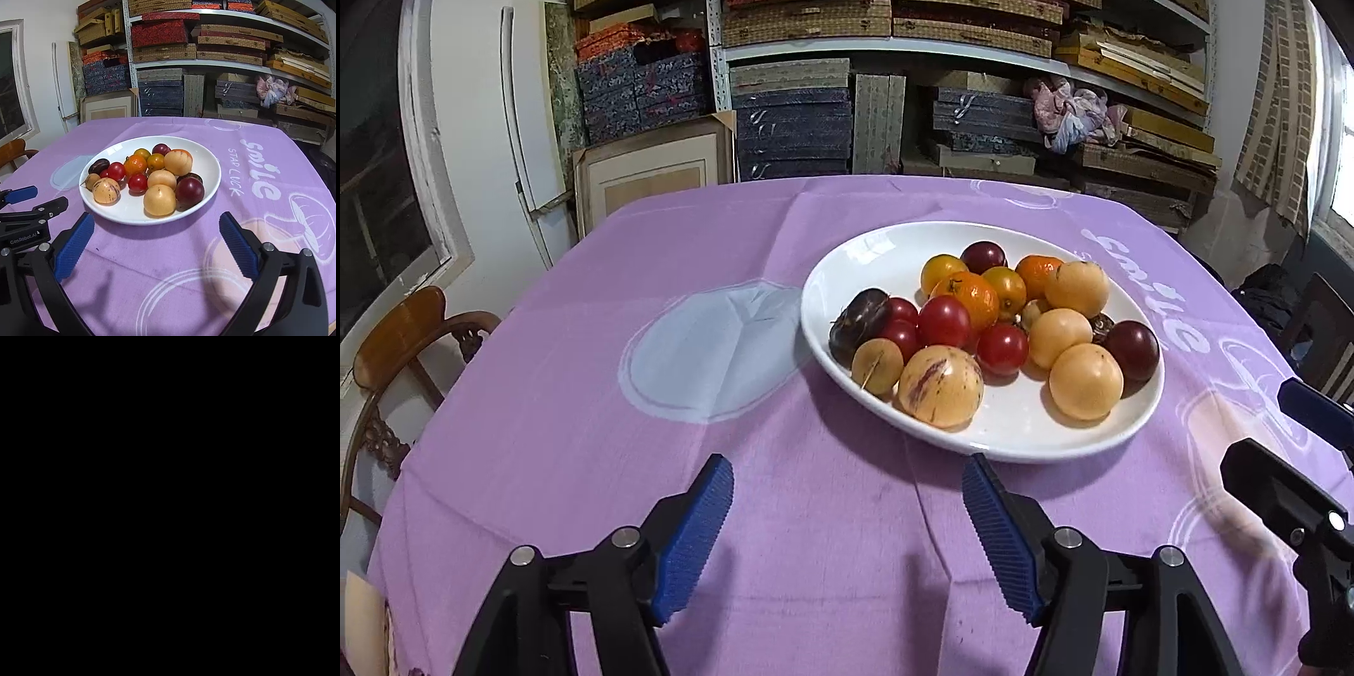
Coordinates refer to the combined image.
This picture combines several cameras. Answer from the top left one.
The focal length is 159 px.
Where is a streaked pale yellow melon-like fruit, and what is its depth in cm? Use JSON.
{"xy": [106, 191], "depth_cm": 23.3}
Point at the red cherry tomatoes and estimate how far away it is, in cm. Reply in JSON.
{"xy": [137, 182], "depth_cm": 25.6}
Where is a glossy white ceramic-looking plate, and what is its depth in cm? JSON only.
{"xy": [213, 165], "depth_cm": 27.8}
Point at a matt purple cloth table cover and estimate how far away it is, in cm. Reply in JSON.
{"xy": [158, 271], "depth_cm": 16.1}
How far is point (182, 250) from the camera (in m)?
0.182
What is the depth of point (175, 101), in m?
1.264
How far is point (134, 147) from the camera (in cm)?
38.2
